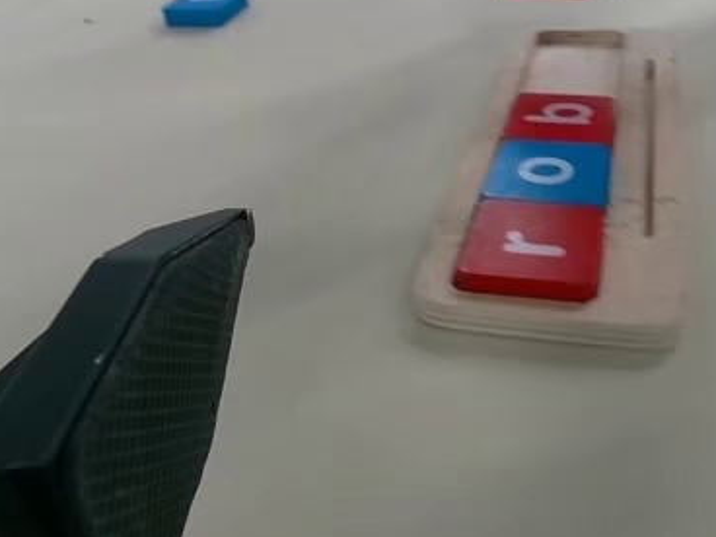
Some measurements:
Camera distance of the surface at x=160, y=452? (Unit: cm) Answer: 7.5
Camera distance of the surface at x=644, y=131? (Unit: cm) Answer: 20.8
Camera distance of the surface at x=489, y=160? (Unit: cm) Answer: 20.2
